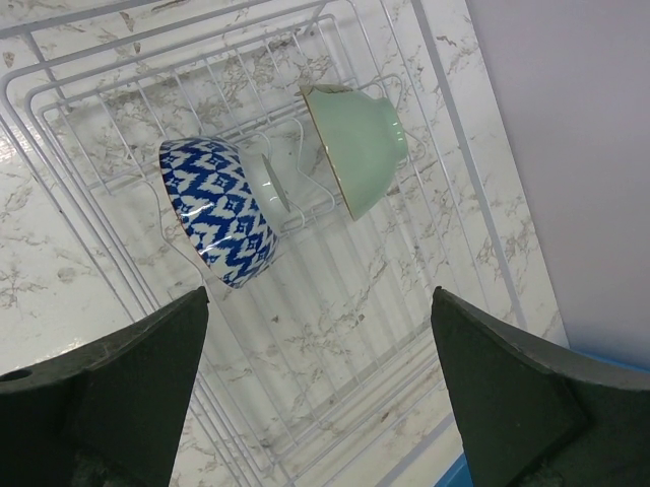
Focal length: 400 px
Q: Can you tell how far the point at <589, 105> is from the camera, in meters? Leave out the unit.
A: 0.445
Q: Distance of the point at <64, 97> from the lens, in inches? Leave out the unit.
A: 12.1
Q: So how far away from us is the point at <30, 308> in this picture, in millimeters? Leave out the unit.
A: 306
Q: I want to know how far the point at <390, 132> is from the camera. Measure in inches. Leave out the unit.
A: 12.2
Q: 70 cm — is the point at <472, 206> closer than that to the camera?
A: yes
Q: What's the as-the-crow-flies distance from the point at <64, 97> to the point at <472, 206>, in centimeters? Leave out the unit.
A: 45.8
